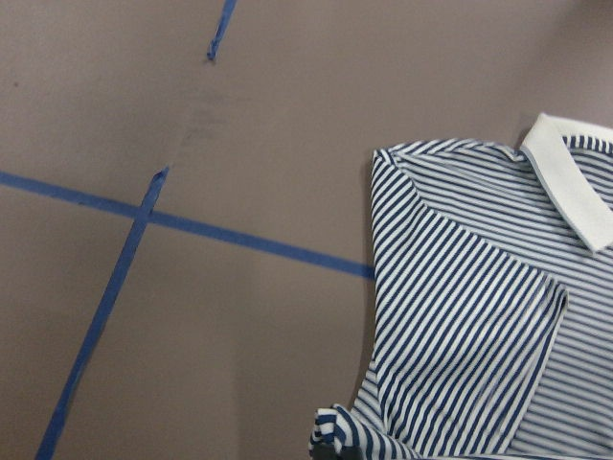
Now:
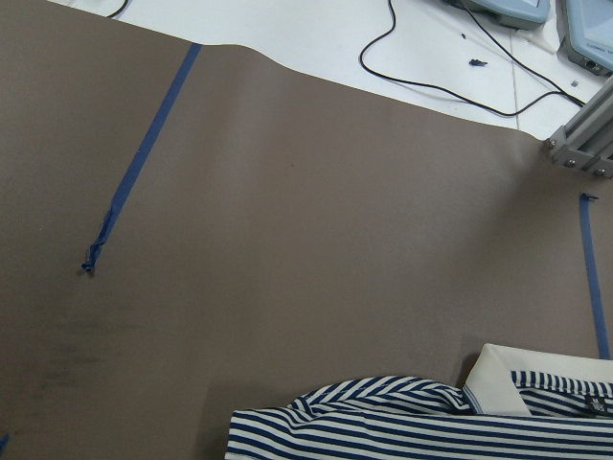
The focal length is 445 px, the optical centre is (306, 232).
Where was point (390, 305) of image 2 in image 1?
[456, 88]
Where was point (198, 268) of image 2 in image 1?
[295, 60]
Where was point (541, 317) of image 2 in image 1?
[594, 101]
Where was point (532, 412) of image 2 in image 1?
[582, 170]
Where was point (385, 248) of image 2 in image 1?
[453, 45]
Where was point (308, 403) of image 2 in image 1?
[389, 152]
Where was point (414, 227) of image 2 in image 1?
[479, 29]
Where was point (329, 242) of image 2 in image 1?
[403, 41]
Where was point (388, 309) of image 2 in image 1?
[455, 91]
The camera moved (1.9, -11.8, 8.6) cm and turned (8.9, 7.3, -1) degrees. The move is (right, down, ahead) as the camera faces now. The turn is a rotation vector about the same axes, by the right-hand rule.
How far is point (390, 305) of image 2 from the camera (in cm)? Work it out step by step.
In image 1: (456, 88)
Lens distortion: small
Without the rotation = (456, 88) rotated by (-8.9, -7.3, 1) degrees = (393, 167)
Parallax in y = 167 - 305 = -138 px
Pixels from centre = 167 - 232 = -65 px
Depth = (focal length * move down - pixels from centre * move ahead) / parallax = (445 * (-11.8) - (-65) * 8.6) / (-138) = (-5251 - (-559)) / (-138) = -4692 / (-138) = 34.0 cm
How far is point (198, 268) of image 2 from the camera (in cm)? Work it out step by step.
In image 1: (295, 60)
Lens distortion: small
Without the rotation = (295, 60) rotated by (-8.9, -7.3, 1) degrees = (242, 134)
Parallax in y = 134 - 268 = -134 px
Pixels from centre = 134 - 232 = -98 px
Depth = (focal length * move down - pixels from centre * move ahead) / parallax = (445 * (-11.8) - (-98) * 8.6) / (-134) = (-5251 - (-842.8)) / (-134) = -4408.2 / (-134) = 32.9 cm
